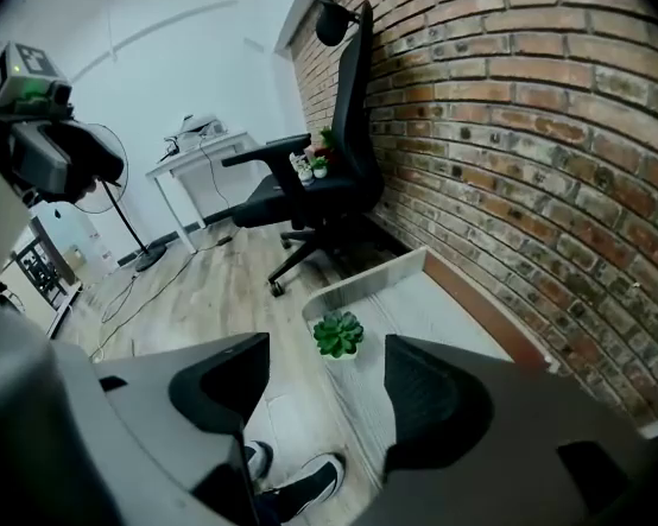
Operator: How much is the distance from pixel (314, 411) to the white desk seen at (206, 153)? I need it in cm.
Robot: 152.9
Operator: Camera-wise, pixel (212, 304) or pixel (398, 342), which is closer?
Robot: pixel (398, 342)
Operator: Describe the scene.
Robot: The view shows a room with a light wood-look floor, a brick wall on the right and a white wall at the back. A black office chair stands by the brick wall near a white desk, with cables running over the floor. In front, a small green plant in a white pot sits by an open, shallow box, and someone's shoes are visible at the bottom.
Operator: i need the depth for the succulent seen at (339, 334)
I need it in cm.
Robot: 24.8
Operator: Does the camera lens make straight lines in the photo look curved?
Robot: Yes, the view is strongly distorted, as if taken through a wide-angle lens.
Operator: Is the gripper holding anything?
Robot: No, its jaws are open with nothing gripped between them.
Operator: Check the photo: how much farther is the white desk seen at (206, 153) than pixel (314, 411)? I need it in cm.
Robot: 47.3
